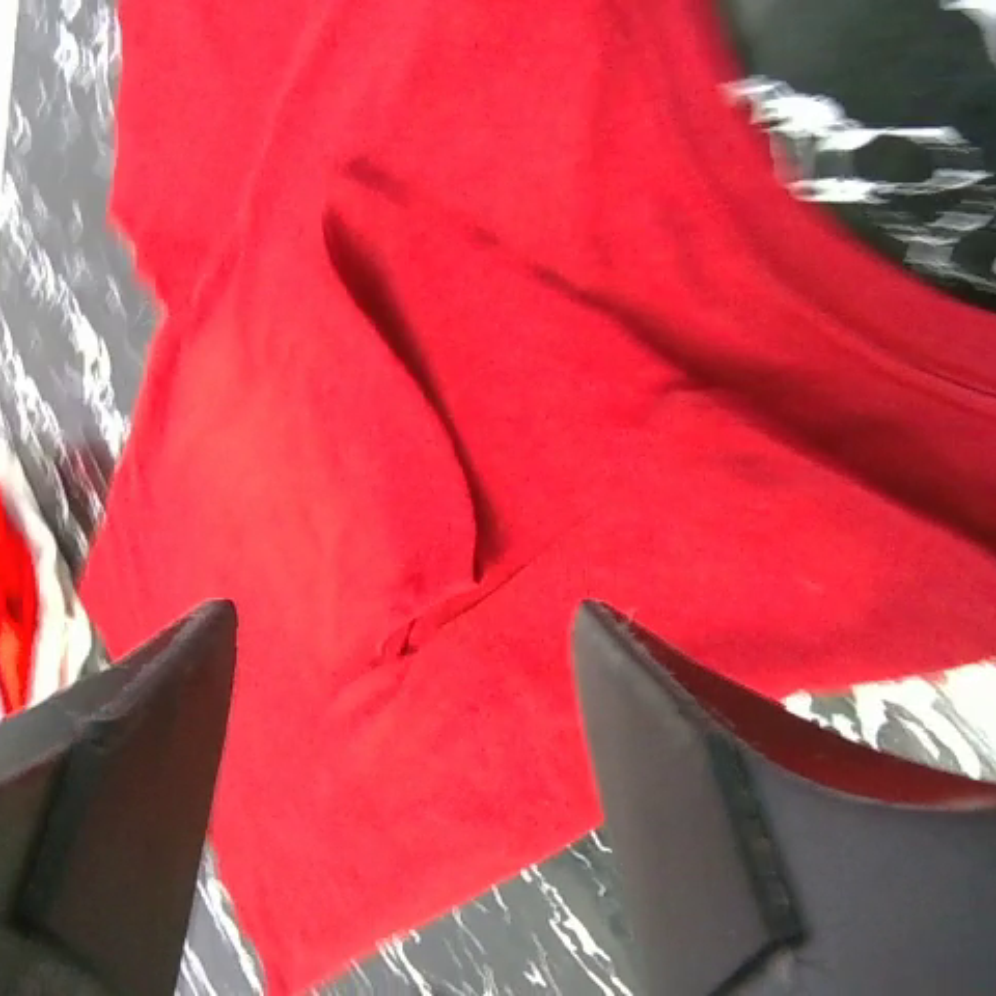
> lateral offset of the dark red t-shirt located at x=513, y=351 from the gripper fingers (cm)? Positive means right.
3.8
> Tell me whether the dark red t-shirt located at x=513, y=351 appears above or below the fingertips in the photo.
Above.
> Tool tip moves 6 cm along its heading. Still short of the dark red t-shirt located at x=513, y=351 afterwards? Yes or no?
Yes.
